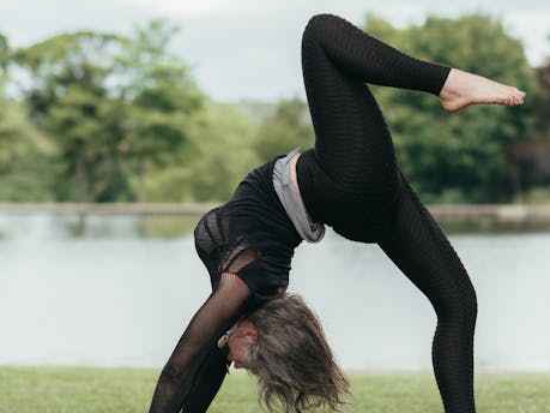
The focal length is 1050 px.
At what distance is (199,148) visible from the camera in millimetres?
61433

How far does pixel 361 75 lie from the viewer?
380cm

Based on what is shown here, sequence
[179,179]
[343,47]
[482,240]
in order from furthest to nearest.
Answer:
1. [179,179]
2. [482,240]
3. [343,47]

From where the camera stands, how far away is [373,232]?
157 inches

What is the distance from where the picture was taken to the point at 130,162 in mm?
64700

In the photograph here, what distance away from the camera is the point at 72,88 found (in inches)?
2284

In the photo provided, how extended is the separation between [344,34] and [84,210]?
53360 mm

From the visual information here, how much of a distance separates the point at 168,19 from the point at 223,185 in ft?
43.6

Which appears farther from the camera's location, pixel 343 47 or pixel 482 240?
pixel 482 240

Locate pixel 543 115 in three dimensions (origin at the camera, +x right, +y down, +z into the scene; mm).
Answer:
(14707, -4958, 57459)

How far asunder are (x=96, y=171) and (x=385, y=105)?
18.0 meters

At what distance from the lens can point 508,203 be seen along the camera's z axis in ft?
193

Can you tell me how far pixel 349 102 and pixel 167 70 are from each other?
5518 cm

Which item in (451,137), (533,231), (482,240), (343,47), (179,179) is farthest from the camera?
(179,179)

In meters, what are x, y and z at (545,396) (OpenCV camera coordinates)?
(1.94, 1.36, 7.51)

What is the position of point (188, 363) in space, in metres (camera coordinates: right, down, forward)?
(-0.33, 0.59, 4.00)

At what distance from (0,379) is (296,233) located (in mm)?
5601

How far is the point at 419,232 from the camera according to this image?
405 cm

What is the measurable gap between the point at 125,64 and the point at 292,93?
853 inches

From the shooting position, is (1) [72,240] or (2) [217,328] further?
(1) [72,240]

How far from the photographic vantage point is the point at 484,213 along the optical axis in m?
54.4

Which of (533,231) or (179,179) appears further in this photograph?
(179,179)

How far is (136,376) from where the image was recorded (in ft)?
31.1
